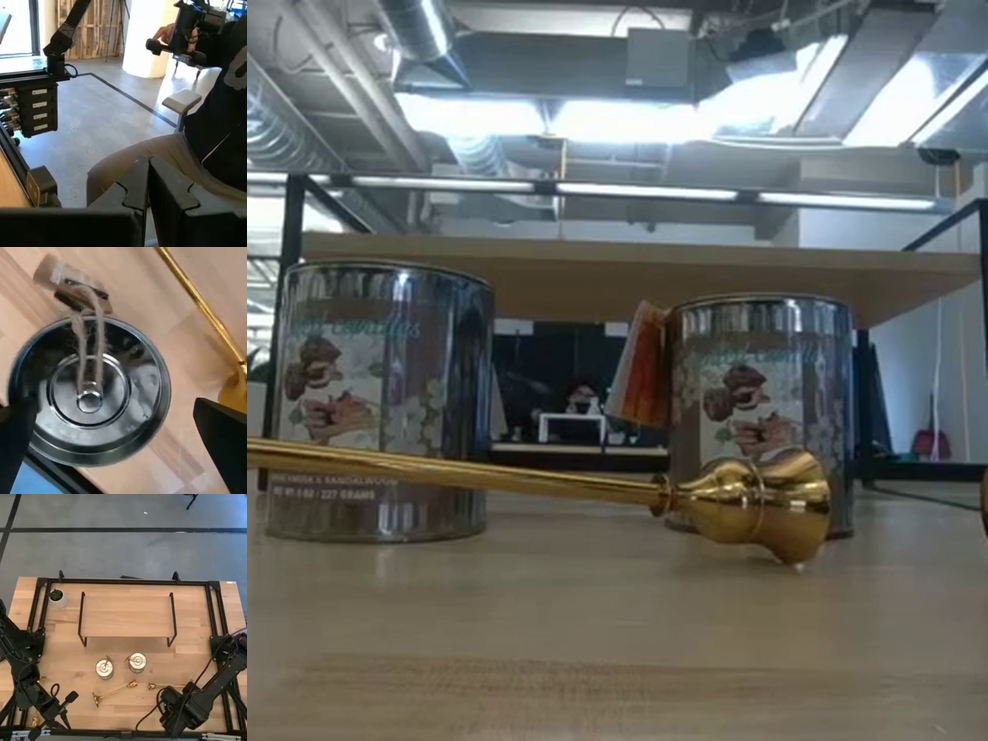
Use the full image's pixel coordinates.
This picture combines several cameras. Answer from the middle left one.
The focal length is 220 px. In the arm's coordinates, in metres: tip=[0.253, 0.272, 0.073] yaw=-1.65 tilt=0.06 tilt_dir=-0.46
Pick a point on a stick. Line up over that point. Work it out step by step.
Stick: at (221, 328)
Where the gripper would land: (118, 407)
Gap right in the picture ≈ 0.084 m
Gap up in the picture ≈ 0.029 m
Picture right, in the arm's axes = (cos(yaw), sin(yaw)) = (cos(-1.65), sin(-1.65)) = (-0.079, -0.997)
Picture up, in the arm's axes = (-sin(yaw), cos(yaw)) = (0.997, -0.079)
Move = gap right · picture right + gap up · picture up = 0.084 · (-0.079, -0.997) + 0.029 · (0.997, -0.079) = (0.022, -0.086) m
Target = tip + move = (0.253, 0.272) + (0.022, -0.086) = (0.275, 0.186) m
Length of the move = √(0.022² + (-0.086)²) = 0.089 m
Lined up before moving (within 0.02 m)? 0.089 ≥ 0.02, so no
